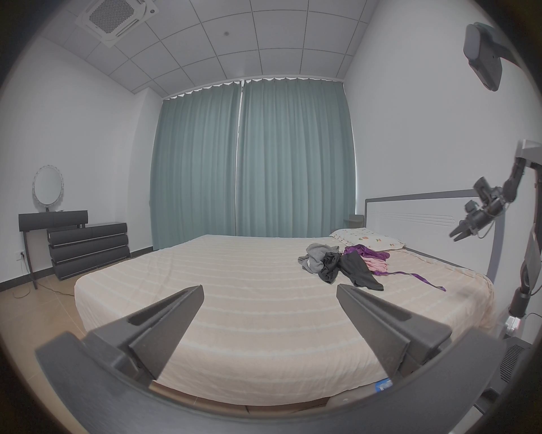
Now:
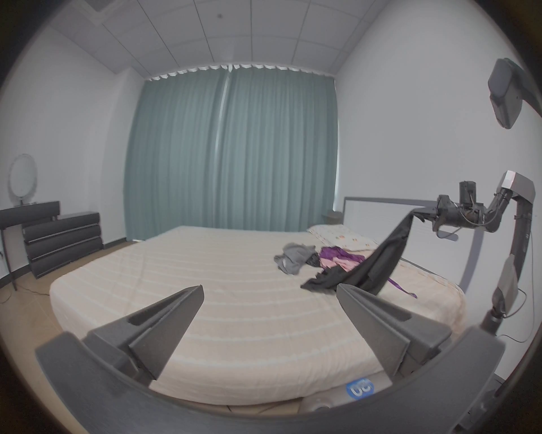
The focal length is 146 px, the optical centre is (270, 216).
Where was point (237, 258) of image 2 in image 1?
[261, 261]
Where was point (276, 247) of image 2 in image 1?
[300, 250]
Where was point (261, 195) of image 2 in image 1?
[282, 203]
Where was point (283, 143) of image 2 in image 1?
[300, 150]
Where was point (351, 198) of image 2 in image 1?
[372, 200]
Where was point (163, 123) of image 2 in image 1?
[185, 139]
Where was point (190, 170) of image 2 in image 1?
[212, 182]
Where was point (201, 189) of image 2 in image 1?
[224, 199]
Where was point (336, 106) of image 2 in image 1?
[348, 110]
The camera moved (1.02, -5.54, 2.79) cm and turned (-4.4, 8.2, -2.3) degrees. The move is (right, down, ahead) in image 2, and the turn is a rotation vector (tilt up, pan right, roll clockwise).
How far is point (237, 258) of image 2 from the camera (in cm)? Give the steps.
Same point in image 1: (261, 261)
Lens distortion: small
Without the rotation = (261, 261) rotated by (4.4, -8.2, 2.3) degrees = (239, 249)
Disparity in y = 249 − 258 = -9 px, too small to triangulate
Estimated depth ≈ 86.4 cm
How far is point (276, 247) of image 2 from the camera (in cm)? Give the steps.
Same point in image 1: (300, 250)
Lens distortion: small
Without the rotation = (300, 250) rotated by (4.4, -8.2, 2.3) degrees = (277, 239)
Disparity in y = 239 − 247 = -8 px, too small to triangulate
Estimated depth ≈ 114.0 cm
